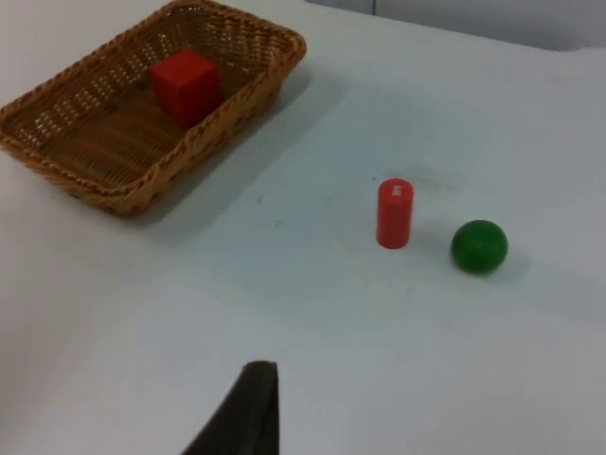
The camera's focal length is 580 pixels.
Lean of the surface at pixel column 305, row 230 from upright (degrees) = 90
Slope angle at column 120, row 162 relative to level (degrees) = 1
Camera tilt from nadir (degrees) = 43
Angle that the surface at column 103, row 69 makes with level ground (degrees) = 75
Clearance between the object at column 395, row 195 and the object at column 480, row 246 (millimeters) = 36
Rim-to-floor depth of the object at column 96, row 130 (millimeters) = 52
